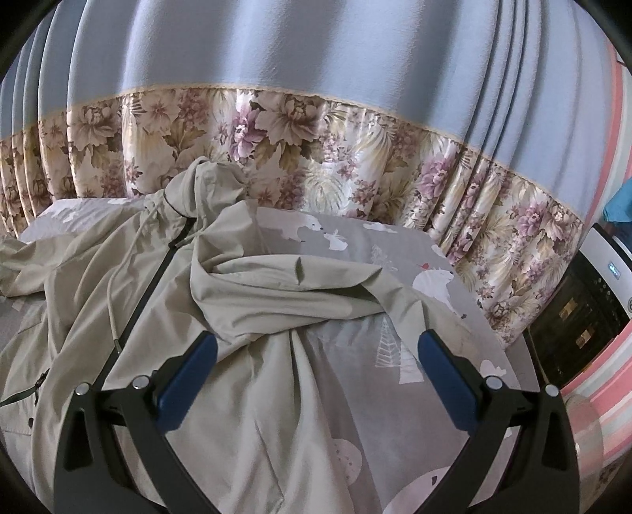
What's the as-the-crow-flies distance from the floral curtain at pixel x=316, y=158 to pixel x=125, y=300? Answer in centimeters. Approximately 47.0 cm.
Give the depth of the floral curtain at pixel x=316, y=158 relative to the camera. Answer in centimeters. Approximately 52.3 cm.
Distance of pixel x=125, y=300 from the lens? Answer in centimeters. Approximately 22.7 cm.
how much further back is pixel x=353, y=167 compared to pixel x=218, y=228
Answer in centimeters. Approximately 20.3 cm.
